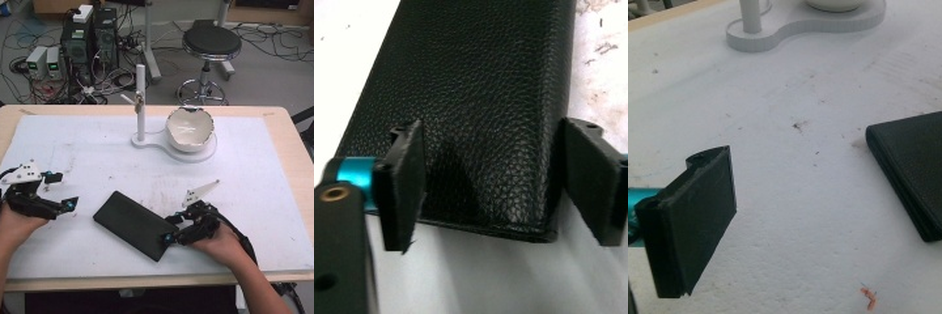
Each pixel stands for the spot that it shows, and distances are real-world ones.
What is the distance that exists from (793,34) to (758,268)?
0.922 feet

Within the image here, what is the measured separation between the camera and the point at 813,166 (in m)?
0.205

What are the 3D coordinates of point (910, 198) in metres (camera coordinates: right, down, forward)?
(0.078, 0.026, 0.169)

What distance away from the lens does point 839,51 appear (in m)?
0.319

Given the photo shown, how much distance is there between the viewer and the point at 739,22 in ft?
1.108

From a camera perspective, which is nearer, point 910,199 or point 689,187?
point 689,187

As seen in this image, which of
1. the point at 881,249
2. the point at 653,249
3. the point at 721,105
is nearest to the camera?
the point at 653,249

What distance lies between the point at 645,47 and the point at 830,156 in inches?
9.49

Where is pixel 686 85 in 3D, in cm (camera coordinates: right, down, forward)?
(-8.9, -6.5, 27.5)

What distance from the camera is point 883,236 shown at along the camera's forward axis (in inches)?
6.52

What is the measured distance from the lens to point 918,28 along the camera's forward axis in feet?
1.196

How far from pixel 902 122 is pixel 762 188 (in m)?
0.116

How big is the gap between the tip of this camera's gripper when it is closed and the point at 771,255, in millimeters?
77

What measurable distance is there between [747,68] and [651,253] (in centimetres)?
25.0

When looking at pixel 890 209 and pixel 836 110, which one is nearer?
pixel 890 209

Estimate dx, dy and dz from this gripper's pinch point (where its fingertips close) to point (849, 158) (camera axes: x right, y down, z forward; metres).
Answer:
(0.023, -0.006, 0.098)

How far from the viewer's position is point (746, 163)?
0.209 metres

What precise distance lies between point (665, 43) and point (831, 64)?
18.2cm

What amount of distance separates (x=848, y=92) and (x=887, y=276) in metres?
0.173

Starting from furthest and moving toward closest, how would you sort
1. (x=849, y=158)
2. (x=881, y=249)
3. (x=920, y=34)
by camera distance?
1. (x=920, y=34)
2. (x=849, y=158)
3. (x=881, y=249)

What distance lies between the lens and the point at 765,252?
163mm

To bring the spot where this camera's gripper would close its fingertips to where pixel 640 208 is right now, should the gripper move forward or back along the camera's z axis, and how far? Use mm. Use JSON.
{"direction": "back", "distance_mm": 42}

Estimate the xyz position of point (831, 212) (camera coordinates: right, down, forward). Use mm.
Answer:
(30, 35, 179)

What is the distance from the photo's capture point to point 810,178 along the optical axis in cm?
19.8

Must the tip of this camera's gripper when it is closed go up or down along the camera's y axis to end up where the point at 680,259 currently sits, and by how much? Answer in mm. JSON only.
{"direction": "down", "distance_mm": 17}

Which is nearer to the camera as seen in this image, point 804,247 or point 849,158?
point 804,247

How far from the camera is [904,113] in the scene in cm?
24.4
